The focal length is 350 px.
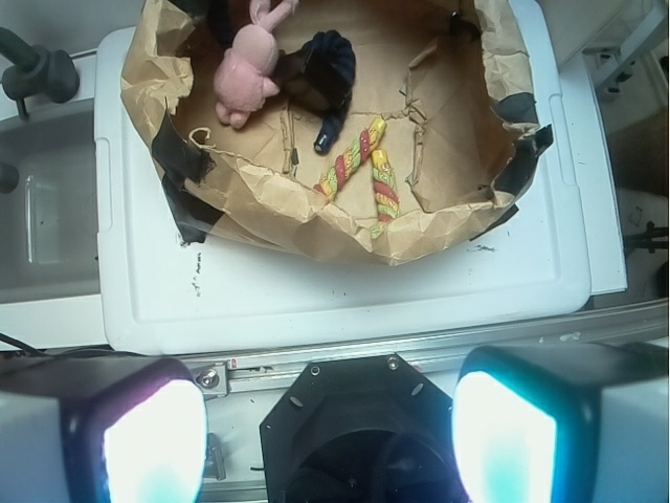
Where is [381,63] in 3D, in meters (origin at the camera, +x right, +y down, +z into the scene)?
(0.058, -0.177, 0.310)

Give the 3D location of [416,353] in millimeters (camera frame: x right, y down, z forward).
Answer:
(88, 87, 308)

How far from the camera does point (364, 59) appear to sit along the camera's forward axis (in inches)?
12.20

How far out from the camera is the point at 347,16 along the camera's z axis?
306 mm

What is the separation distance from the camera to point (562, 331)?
31.0 centimetres

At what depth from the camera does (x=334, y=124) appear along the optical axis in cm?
30.0

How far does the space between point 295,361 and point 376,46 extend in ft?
0.97

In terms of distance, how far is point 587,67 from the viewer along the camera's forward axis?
323mm

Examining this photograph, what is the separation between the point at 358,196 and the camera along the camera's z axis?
11.79 inches

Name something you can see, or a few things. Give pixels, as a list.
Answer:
- multicolored rope [354,159]

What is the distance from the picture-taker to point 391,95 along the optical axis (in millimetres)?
308

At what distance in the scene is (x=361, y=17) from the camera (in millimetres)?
306
